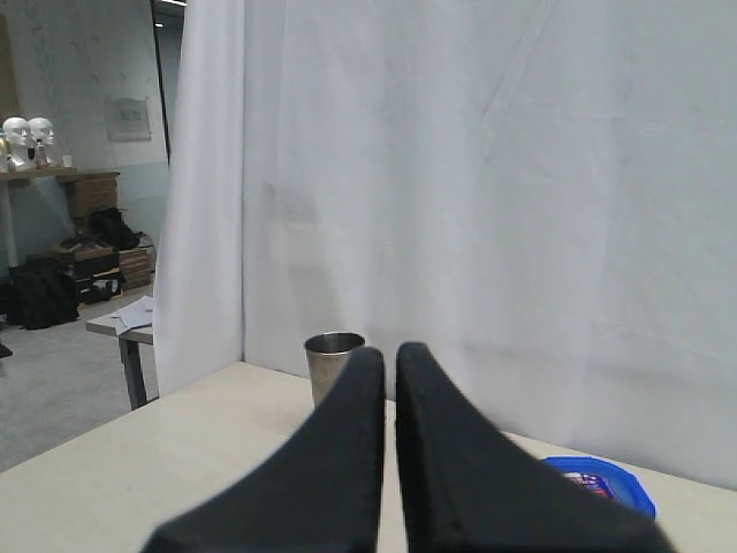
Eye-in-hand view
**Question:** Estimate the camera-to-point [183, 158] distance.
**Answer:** 0.945 m

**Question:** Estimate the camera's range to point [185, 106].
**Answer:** 0.935 m

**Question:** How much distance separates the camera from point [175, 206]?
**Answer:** 0.955 m

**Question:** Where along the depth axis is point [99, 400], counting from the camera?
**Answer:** 2.547 m

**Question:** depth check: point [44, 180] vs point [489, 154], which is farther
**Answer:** point [44, 180]

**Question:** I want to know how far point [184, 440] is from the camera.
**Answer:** 0.841 m

